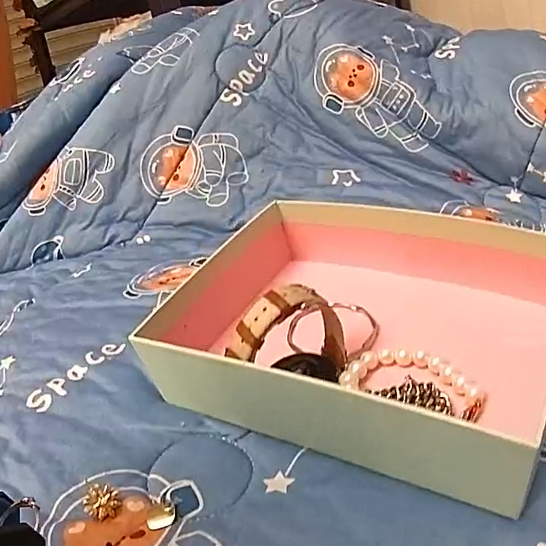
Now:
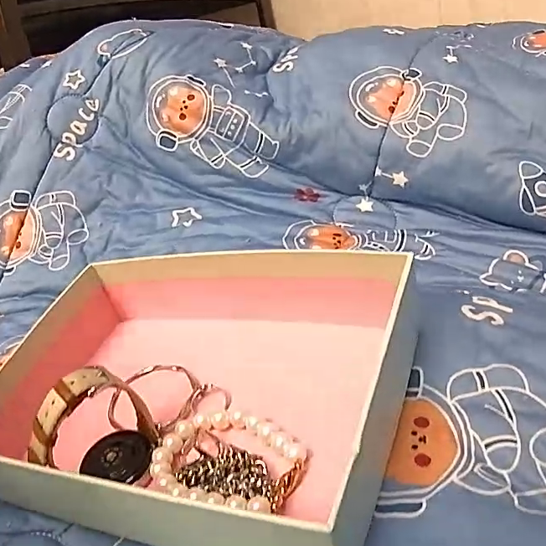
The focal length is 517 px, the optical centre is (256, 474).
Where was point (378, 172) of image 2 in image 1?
[530, 168]
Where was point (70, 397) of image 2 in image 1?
[285, 306]
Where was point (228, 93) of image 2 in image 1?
[395, 69]
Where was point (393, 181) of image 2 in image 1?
[543, 178]
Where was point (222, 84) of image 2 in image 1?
[390, 60]
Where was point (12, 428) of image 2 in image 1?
[195, 333]
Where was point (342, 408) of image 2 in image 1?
[511, 365]
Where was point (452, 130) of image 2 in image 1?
out of view
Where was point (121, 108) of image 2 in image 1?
[290, 65]
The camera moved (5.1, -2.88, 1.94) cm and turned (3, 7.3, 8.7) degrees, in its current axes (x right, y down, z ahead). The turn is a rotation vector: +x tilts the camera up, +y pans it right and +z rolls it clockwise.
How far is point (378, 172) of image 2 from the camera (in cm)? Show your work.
Same point in image 1: (530, 168)
Lens distortion: too large to triangulate
Estimated depth ≈ 37.0 cm
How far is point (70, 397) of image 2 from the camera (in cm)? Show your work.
Same point in image 1: (285, 306)
Lens distortion: too large to triangulate
Estimated depth ≈ 20.0 cm
